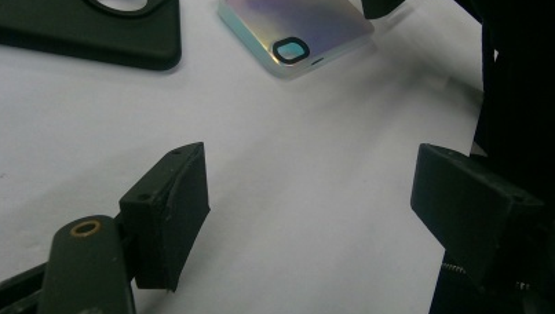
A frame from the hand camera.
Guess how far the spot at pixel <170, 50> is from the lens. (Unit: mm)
The depth is 163 millimetres.
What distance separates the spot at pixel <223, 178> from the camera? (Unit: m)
0.151 metres or so.
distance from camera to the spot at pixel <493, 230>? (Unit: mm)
Around 67 millimetres.
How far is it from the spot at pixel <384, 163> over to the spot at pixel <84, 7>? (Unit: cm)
roughly 20.0 centimetres
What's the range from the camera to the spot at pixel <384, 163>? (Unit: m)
That's 0.210 metres.
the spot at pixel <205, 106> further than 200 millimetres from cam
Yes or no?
no
